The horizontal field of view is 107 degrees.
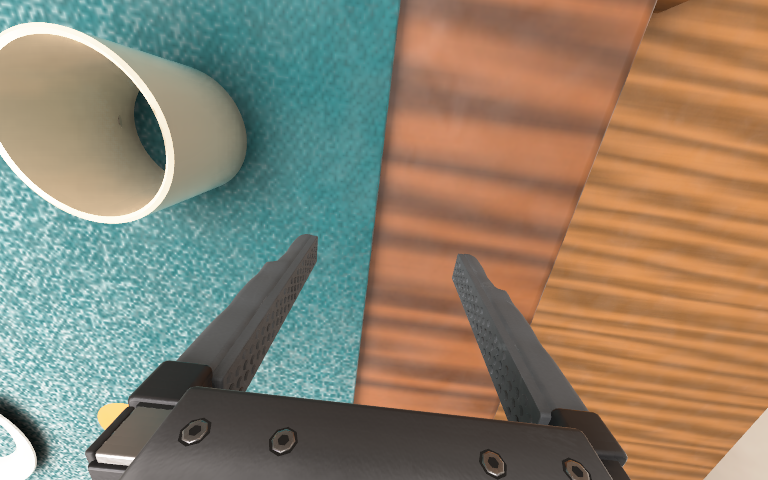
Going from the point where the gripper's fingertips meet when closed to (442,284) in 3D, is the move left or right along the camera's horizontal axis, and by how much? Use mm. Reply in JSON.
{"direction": "right", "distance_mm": 53}

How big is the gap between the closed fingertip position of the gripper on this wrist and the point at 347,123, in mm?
106

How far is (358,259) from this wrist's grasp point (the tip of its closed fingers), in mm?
84

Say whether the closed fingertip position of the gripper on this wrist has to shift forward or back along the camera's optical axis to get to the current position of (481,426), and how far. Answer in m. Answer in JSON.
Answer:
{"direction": "back", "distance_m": 0.111}

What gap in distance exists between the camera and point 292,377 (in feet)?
0.992

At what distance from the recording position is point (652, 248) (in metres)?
0.515

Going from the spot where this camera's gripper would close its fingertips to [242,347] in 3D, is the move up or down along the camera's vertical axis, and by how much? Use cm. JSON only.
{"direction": "down", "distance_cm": 2.0}

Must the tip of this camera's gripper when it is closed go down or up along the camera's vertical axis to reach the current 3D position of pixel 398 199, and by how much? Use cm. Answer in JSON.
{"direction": "up", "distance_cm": 4.4}

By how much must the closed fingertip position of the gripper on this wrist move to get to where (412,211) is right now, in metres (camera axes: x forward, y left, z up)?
(0.073, -0.023, 0.034)

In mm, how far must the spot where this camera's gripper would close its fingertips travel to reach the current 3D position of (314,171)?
99

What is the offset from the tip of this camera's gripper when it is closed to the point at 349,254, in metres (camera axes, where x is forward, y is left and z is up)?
(0.079, 0.031, -0.002)

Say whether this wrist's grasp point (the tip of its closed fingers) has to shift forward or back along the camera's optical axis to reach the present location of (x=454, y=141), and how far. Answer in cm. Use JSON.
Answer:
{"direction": "forward", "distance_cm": 5.2}

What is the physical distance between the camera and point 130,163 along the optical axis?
0.202 m

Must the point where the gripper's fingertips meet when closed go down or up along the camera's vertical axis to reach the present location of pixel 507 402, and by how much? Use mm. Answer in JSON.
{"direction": "down", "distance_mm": 41}

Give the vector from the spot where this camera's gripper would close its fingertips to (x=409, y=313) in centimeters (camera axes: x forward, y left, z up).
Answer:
(11.2, -2.4, -6.2)

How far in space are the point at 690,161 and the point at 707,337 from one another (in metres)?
0.389

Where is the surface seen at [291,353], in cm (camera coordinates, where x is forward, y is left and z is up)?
(29.0, 9.4, -11.5)

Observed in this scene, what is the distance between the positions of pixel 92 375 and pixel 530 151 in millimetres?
487

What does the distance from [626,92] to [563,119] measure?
33.6 cm

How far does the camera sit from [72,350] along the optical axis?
29.5cm
